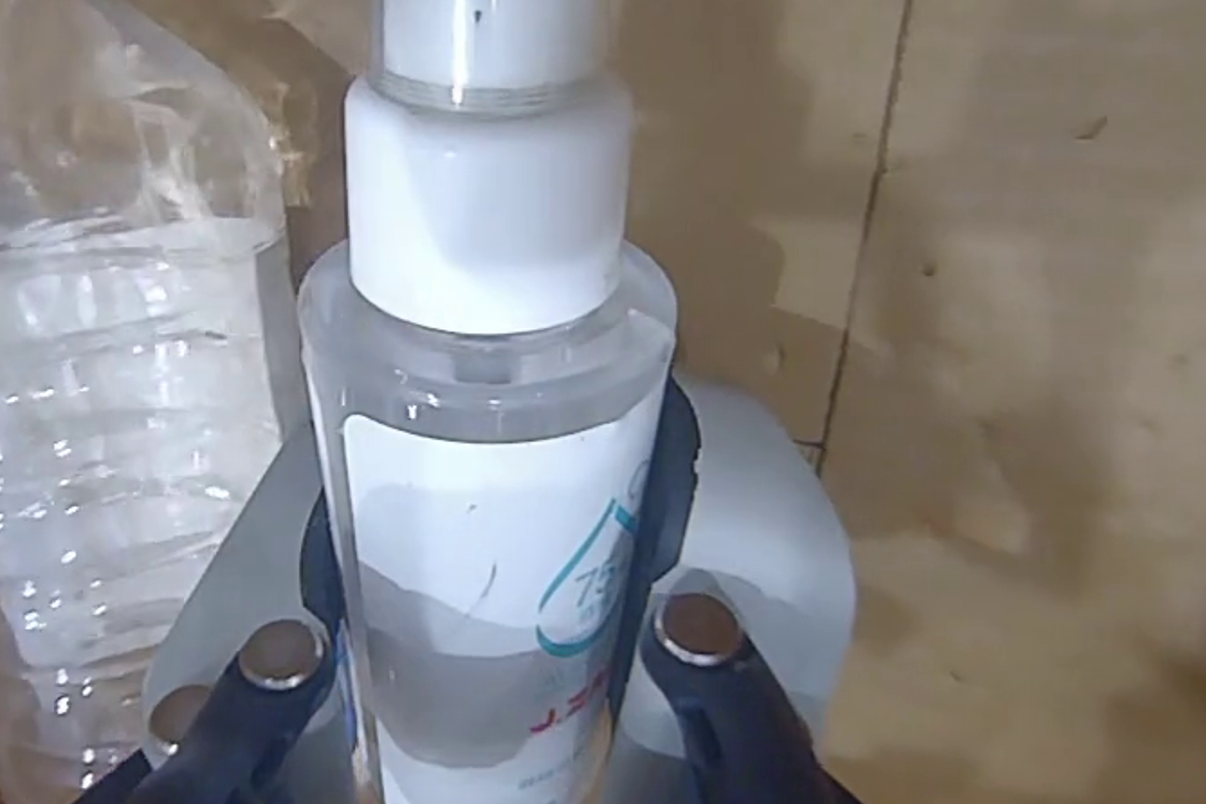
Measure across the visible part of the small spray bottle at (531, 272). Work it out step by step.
Actual size ≈ 3.8 cm
Endpoints: (310, 272), (660, 272)
Apparent size = 660 - 310 = 350 px
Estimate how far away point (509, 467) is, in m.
0.083
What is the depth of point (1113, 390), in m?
0.115
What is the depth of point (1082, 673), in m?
0.135
